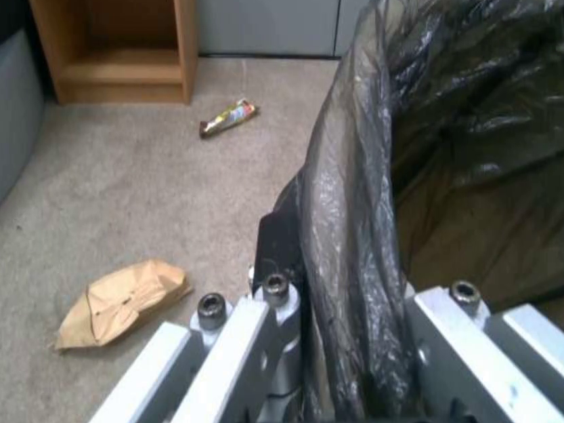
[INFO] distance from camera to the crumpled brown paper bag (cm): 52
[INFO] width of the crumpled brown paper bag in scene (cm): 9
